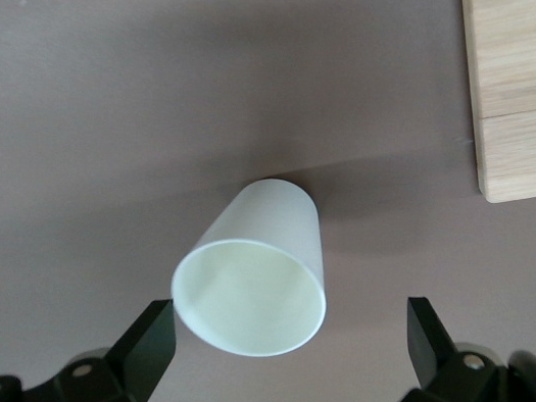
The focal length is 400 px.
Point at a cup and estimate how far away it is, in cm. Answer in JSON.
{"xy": [247, 287], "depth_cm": 22.3}
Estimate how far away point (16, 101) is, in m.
0.245
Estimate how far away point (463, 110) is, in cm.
22.7
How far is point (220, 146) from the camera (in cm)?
24.7
